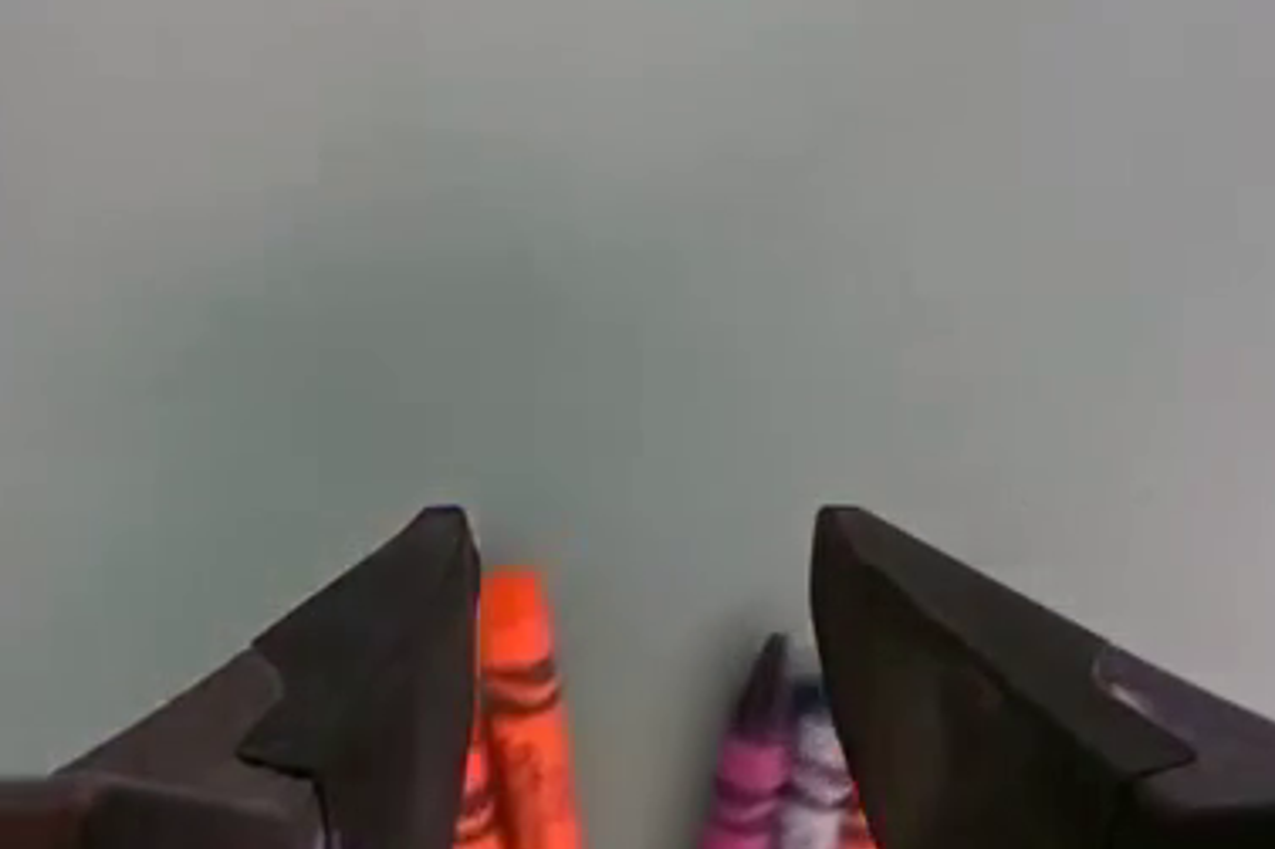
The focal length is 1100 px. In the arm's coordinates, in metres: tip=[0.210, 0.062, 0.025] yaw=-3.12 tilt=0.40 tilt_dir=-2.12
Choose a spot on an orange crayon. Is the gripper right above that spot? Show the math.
Orange crayon: pixel (522, 695)
Where the gripper would land: (543, 501)
Offset right in the image ≈ -0.005 m
Offset up in the image ≈ -0.026 m
Image right, in the arm's axes = (cos(yaw), sin(yaw)) = (cos(-3.12), sin(-3.12)) = (-1.000, -0.022)
Image up, in the arm's axes = (-sin(yaw), cos(yaw)) = (0.022, -1.000)
Move = offset right × image right + offset up × image up = -0.005 × (-1.000, -0.022) + (-0.026) × (0.022, -1.000) = (0.004, 0.026) m
New position = tip + move = (0.210, 0.062) + (0.004, 0.026) = (0.214, 0.088) m
Length of the move = √(0.004² + 0.026²) = 0.026 m
Lined up (within 0.02 m)? 0.026 ≥ 0.02, so no
